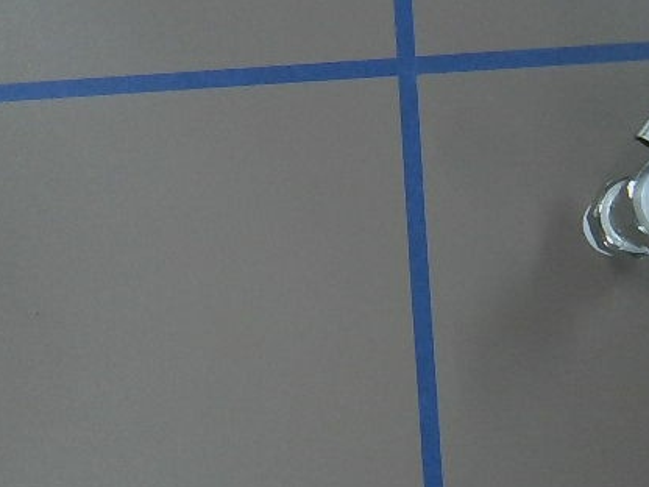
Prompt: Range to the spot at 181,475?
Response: 379 mm

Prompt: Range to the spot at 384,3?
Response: 400 mm

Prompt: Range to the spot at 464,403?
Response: 379 mm

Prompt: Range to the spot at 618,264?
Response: 384 mm

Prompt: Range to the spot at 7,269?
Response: 391 mm

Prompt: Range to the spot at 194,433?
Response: 381 mm

